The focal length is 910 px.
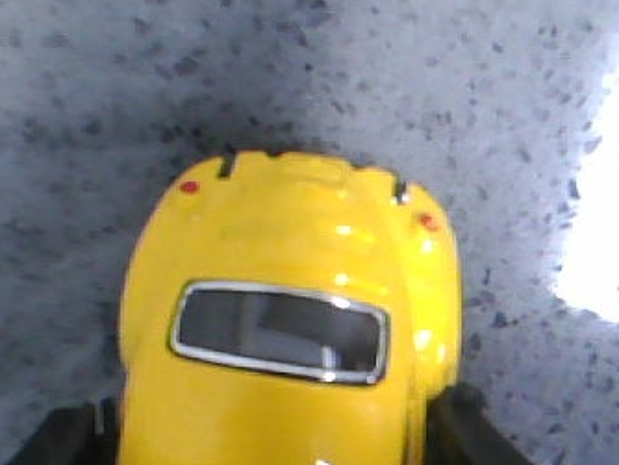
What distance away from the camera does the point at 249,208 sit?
0.117m

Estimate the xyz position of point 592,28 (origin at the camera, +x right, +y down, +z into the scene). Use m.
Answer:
(0.042, -0.030, 0.140)

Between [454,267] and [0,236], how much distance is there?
0.078 metres

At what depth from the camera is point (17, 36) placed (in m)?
0.150

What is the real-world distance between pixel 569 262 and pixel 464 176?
2.1 cm

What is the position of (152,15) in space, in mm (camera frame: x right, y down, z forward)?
(-25, -35, 147)

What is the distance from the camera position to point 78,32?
0.488ft

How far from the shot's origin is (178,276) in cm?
11.4

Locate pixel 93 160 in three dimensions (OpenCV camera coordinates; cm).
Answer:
(-3.6, -1.2, 15.1)

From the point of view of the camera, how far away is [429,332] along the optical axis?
11.9cm

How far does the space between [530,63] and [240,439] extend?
74 millimetres

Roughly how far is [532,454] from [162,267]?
0.231ft

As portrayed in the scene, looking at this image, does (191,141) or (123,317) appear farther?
(191,141)

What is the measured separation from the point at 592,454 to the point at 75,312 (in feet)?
0.290

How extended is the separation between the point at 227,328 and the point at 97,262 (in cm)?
5.2

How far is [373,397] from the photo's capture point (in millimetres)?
107

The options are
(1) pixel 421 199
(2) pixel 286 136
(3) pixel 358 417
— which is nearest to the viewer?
(3) pixel 358 417

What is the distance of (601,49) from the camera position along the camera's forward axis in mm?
140

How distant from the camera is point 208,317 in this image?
0.358 feet

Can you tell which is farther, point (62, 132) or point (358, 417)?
point (62, 132)

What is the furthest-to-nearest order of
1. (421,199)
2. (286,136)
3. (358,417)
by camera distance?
(286,136) → (421,199) → (358,417)

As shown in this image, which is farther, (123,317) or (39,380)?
(39,380)

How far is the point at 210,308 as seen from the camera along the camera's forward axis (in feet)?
0.359
